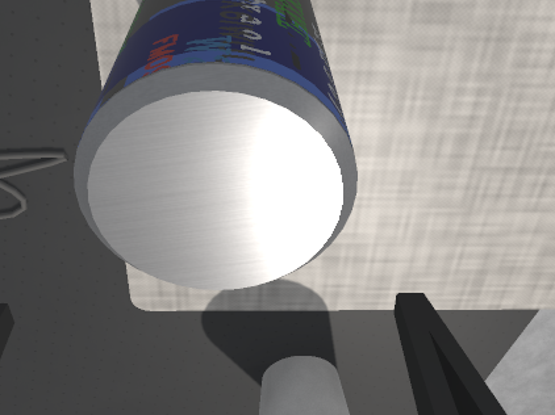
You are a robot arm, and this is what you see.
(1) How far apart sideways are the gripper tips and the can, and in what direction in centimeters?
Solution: 0.1 right
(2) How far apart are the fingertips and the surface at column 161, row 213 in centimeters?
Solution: 4.1
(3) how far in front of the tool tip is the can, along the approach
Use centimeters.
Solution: 3.7
